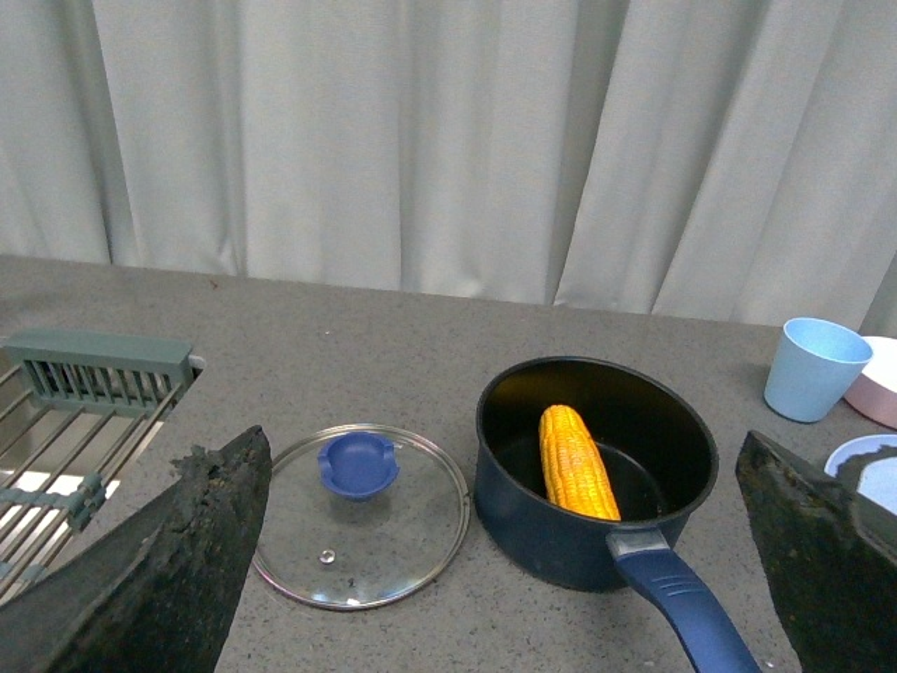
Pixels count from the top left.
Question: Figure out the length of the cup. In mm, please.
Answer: 104 millimeters

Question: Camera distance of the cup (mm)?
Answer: 509 millimeters

